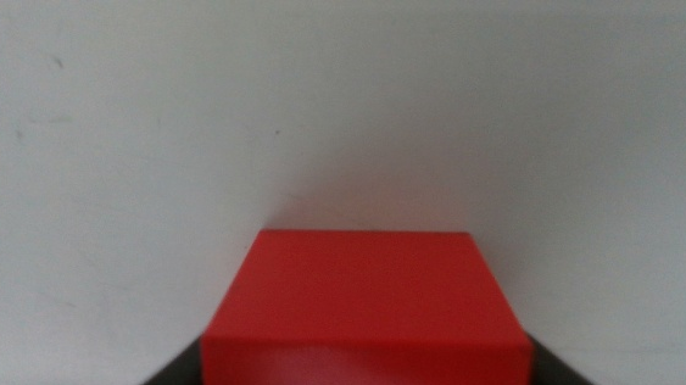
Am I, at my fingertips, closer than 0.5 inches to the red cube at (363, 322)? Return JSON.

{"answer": false}

